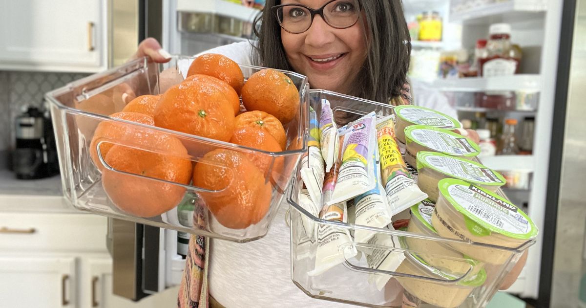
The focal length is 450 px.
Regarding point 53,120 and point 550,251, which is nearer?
point 53,120

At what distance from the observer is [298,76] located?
63 cm

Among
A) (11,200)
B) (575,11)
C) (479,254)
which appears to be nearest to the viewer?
(479,254)

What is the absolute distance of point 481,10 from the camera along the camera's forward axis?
167 cm

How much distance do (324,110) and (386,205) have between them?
20 centimetres

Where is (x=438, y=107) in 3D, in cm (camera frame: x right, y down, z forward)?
(43, -14, 133)

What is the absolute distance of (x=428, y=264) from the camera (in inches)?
16.2

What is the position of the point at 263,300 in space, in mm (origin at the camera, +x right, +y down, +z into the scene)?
(-52, 263, 802)

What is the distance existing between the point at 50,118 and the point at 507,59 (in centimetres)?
199

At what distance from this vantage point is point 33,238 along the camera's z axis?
1801mm

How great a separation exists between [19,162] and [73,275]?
0.60 m

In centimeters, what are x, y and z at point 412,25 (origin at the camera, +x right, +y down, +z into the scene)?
(58, -62, 215)

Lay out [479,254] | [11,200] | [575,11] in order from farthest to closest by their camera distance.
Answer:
[11,200] → [575,11] → [479,254]

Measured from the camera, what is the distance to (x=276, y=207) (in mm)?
447

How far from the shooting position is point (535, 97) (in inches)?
62.7

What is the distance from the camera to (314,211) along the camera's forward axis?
17.2 inches

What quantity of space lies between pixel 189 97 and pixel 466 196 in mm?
289

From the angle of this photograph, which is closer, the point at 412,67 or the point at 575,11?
the point at 575,11

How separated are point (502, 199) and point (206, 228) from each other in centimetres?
30

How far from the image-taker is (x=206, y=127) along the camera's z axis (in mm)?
433

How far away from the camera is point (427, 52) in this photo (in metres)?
2.11

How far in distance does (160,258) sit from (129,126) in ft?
4.21

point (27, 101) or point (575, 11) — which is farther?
point (27, 101)
